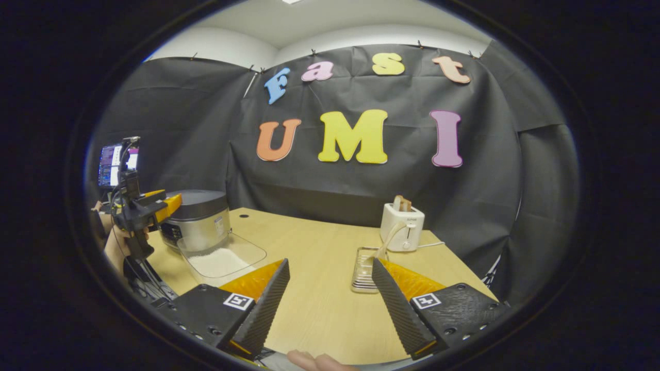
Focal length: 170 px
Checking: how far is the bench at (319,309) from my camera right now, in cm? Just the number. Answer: 27.3
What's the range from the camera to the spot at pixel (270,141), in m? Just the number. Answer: 0.948
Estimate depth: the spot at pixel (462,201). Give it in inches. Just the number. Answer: 24.3
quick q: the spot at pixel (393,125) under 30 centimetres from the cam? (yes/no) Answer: No.
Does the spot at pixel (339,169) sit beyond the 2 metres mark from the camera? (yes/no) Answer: No.
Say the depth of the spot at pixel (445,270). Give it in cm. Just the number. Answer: 38.6
